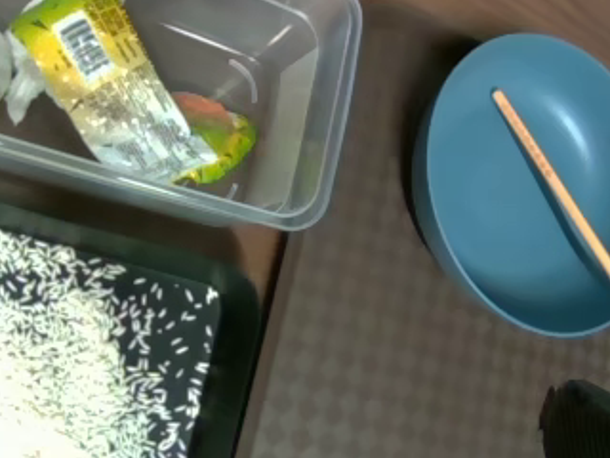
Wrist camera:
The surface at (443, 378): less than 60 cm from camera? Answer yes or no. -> Yes
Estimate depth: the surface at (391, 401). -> Around 41.0 cm
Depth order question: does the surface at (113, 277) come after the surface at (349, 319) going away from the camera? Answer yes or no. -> No
